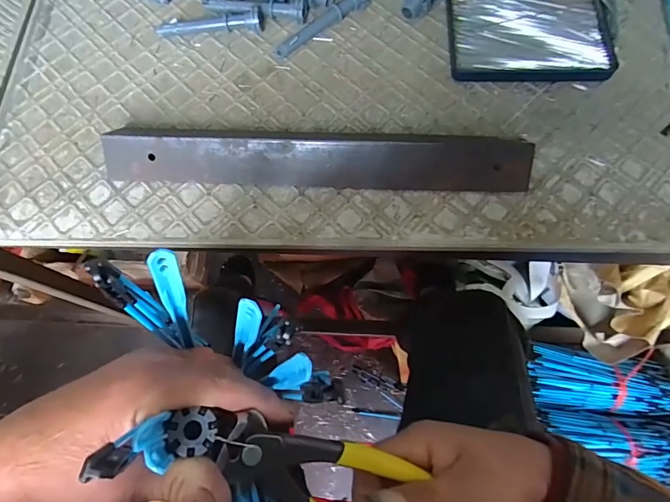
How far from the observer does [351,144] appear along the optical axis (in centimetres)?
30.6

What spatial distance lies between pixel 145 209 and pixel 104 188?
0.129 ft

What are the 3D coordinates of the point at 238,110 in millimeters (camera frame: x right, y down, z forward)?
(-80, -117, 341)

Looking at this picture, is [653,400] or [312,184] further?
[653,400]

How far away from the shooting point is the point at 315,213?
0.315 m

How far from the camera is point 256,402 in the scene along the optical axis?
0.679 ft

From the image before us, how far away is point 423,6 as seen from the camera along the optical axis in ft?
1.173

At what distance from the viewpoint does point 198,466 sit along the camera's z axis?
0.187 meters

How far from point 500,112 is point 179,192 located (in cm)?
26.2

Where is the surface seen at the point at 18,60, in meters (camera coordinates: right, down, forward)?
(-0.282, -0.170, 0.354)

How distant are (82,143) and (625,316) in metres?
0.846

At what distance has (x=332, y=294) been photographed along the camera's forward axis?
3.445ft

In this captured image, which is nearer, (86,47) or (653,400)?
(86,47)

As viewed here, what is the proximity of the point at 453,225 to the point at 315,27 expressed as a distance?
8.32 inches

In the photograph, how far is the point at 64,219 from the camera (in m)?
0.310

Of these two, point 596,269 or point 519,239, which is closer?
point 519,239

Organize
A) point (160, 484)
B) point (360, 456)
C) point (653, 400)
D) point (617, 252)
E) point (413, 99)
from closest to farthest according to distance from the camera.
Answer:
point (160, 484), point (360, 456), point (617, 252), point (413, 99), point (653, 400)

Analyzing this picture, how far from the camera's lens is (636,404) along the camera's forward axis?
2.678 feet

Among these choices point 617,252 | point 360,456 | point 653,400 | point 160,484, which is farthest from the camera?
point 653,400

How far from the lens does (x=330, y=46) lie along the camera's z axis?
36.0cm

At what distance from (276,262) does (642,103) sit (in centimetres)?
83.8

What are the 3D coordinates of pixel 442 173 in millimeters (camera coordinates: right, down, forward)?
(78, -57, 311)

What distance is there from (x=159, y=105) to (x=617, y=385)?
35.32 inches
